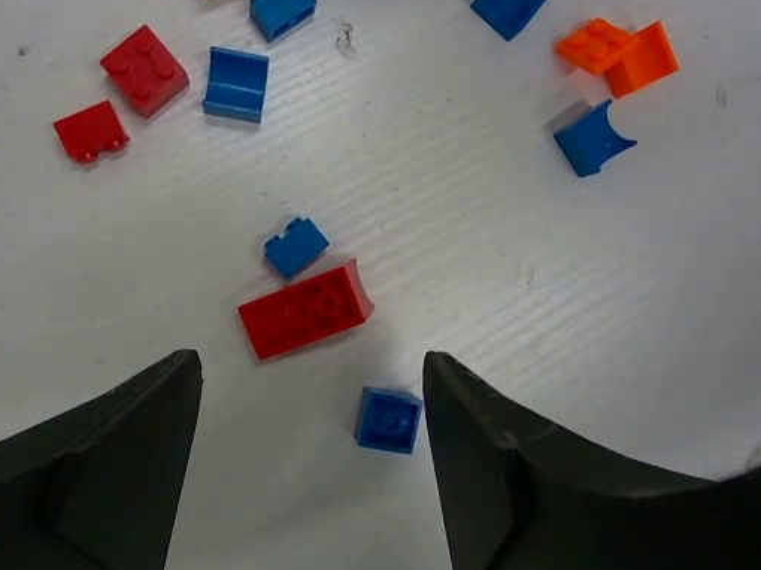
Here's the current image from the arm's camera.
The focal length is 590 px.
Question: Shifting the orange brick @ (599, 45) which way, left or right in the camera view, would widen the horizontal gap between it and the small blue brick @ (390, 415)?
Options: right | left
Answer: right

Question: If a divider is placed between the small blue brick @ (390, 415) and the orange brick @ (599, 45), on which side of it in the image does the small blue brick @ (390, 415) end up, left or right?
Options: right | left
Answer: left

